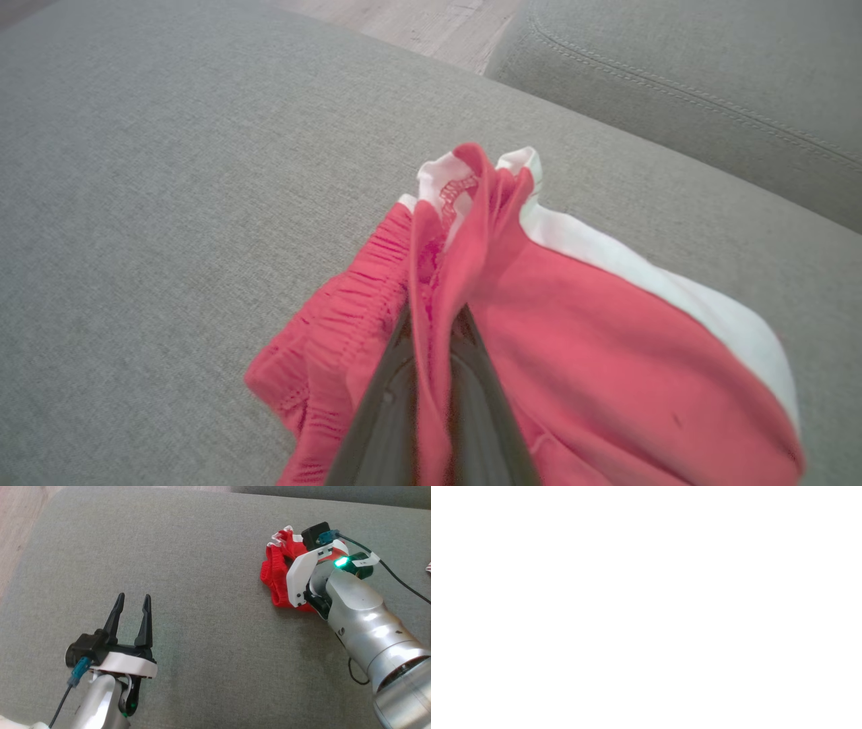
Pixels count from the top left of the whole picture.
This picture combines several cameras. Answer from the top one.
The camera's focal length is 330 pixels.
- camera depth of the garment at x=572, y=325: 13 centimetres
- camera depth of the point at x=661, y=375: 12 centimetres
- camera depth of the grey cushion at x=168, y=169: 18 centimetres
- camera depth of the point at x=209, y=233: 16 centimetres
